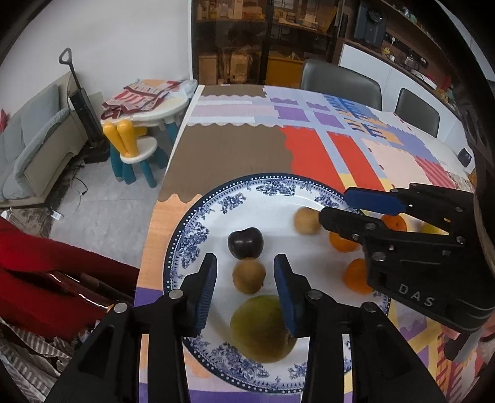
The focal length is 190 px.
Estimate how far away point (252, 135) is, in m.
0.285
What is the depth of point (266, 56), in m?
0.805
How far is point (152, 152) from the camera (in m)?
1.023
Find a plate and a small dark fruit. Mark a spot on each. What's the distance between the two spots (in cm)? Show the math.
Plate: pixel (265, 202), depth ≈ 19.9 cm
Small dark fruit: pixel (246, 242), depth ≈ 15.0 cm
Difference in the image plane ≈ 4.0 cm
Depth difference = 19.9 − 15.0 = 4.9 cm
Total distance = √(difference in the image plane² + depth difference²) = √(4.0² + 4.9²) = 6.3 cm
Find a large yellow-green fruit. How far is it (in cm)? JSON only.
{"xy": [260, 335], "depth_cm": 9.1}
